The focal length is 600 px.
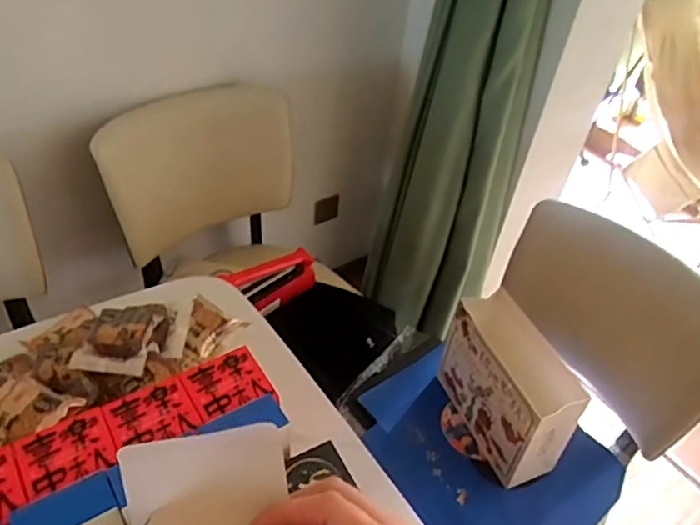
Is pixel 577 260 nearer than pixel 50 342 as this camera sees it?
No

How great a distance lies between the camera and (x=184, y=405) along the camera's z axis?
0.647m

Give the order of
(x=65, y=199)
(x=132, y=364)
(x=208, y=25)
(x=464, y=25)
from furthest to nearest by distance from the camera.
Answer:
(x=208, y=25) > (x=65, y=199) > (x=464, y=25) > (x=132, y=364)

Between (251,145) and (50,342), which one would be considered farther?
(251,145)

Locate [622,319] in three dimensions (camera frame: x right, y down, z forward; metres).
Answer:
(0.488, 0.102, 1.068)

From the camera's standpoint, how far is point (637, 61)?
222.0 centimetres

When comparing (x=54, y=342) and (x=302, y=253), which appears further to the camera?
(x=302, y=253)

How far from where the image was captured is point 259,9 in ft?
5.444

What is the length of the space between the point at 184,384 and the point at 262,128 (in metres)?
0.814

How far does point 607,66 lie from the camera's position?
1.499m

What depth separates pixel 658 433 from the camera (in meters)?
1.049

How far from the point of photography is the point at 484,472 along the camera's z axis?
3.490 feet

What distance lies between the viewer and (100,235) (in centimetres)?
148.9

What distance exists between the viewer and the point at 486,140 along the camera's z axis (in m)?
1.379

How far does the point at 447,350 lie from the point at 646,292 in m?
0.367

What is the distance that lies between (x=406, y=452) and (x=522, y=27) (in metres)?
0.867

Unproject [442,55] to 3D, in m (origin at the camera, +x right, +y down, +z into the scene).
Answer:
(0.205, -0.458, 1.322)

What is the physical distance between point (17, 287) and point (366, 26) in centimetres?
111.5

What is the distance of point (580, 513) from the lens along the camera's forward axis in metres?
1.041

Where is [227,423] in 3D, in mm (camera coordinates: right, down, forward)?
(-129, 171, 634)

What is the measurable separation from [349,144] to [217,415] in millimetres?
1288

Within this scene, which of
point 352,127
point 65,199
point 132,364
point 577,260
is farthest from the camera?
point 352,127

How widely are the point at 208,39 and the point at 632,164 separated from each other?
59.99 inches
